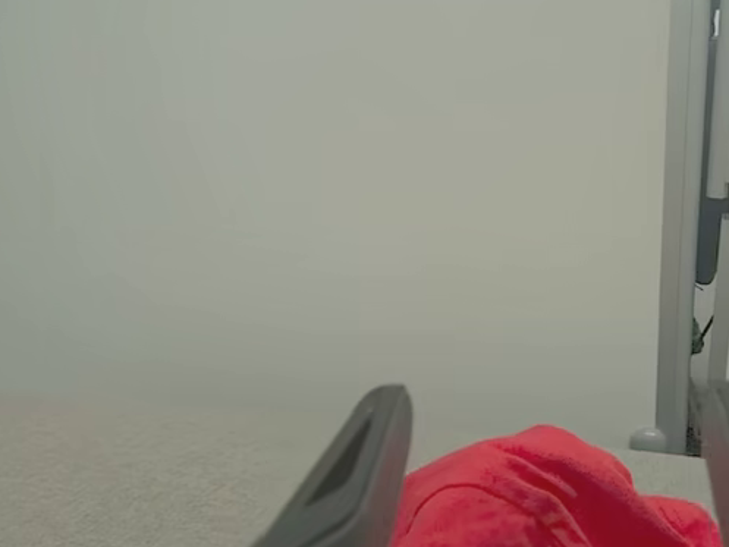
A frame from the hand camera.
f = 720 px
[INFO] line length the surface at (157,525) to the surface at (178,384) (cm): 52.9
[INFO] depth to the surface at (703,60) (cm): 60.7
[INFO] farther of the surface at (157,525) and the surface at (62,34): surface at (62,34)
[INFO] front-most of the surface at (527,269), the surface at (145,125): surface at (527,269)
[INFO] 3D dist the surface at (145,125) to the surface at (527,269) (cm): 42.7
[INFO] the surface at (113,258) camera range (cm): 91.4
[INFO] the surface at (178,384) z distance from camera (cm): 92.7
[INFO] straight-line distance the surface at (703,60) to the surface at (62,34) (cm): 64.6
